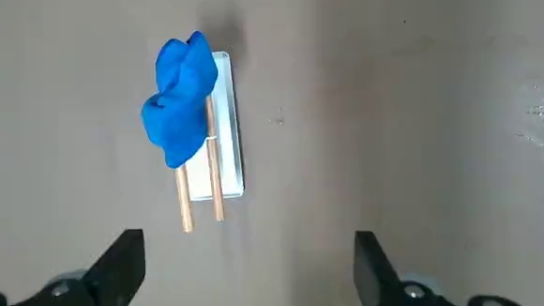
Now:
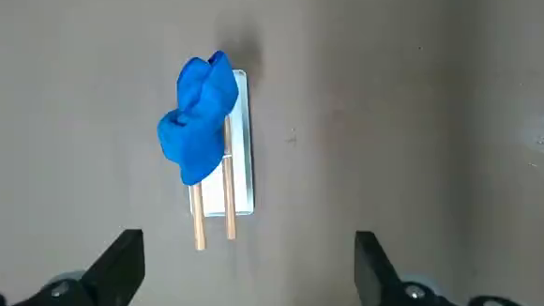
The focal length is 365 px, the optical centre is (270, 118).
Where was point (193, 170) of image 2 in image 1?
[176, 152]
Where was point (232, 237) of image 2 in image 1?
[220, 218]
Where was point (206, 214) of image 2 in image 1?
[193, 197]
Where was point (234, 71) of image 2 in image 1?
[216, 53]
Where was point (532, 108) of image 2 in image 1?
[521, 78]
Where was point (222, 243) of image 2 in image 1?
[211, 225]
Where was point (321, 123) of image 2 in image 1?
[307, 102]
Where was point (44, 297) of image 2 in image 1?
on the gripper
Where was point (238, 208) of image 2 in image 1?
[226, 191]
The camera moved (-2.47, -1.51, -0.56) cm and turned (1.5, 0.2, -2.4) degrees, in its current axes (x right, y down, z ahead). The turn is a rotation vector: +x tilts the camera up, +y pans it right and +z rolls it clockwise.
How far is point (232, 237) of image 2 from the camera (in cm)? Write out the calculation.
Match in image 1: (220, 218)
Lens distortion: small
With the camera's turn undone = (220, 218) rotated by (-1.5, -0.2, 2.4) degrees = (214, 226)
Parallax in x = 214 - 232 = -18 px
Pixels from centre = 214 - 270 = -56 px
Depth = (focal length · move right - pixels from centre · move ahead) / parallax = (365 · (-2.47) - (-56) · (-0.56)) / (-18) = (-901.55 - 31.36) / (-18) = -932.91 / (-18) = 51.8 cm
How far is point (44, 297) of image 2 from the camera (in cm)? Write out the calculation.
Match in image 1: it moves with the camera, so can't triangulate
Estimated depth ≈ 9.5 cm
